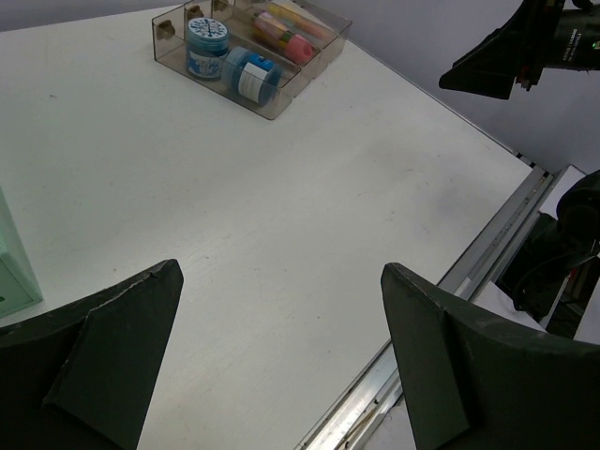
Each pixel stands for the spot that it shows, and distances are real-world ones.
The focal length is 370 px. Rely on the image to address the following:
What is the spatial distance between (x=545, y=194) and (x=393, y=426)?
20.27 inches

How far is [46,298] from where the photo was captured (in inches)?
13.55

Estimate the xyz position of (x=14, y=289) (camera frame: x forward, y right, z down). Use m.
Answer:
(0.312, -0.239, 0.052)

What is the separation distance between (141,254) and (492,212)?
51.1 cm

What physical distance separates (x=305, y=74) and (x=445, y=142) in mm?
276

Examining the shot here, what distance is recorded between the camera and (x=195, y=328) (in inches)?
14.24

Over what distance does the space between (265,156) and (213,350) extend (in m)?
0.283

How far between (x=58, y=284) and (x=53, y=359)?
1.097 ft

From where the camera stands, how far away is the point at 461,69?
1.346 ft

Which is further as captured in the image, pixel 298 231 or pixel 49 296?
pixel 298 231

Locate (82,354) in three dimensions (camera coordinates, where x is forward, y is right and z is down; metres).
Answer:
(0.083, -0.048, 0.029)

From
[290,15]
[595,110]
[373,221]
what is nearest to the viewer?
[373,221]

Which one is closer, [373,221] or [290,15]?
[373,221]

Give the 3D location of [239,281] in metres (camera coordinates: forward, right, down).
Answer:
(0.403, -0.058, 0.058)

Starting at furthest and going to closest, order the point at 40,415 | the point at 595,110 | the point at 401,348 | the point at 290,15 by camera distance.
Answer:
1. the point at 290,15
2. the point at 595,110
3. the point at 401,348
4. the point at 40,415

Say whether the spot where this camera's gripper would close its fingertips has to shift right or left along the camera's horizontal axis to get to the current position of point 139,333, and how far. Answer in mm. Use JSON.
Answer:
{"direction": "left", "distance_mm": 42}

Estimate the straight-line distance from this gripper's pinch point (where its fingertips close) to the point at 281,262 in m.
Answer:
0.281

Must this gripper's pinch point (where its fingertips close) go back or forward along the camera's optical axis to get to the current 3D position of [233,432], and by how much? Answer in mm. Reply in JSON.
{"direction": "forward", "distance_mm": 168}

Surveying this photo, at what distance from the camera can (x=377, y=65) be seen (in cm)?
76.1

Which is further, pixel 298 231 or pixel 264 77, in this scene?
pixel 264 77

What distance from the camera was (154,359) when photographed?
0.124 meters

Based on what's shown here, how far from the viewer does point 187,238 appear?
0.418m

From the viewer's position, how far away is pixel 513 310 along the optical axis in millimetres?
464

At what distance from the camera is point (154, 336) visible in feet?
0.409

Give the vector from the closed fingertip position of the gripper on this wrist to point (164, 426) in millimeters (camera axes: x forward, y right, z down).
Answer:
(158, -103, 150)

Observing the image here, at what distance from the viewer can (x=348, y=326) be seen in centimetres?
40.2

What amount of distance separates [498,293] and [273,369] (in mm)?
314
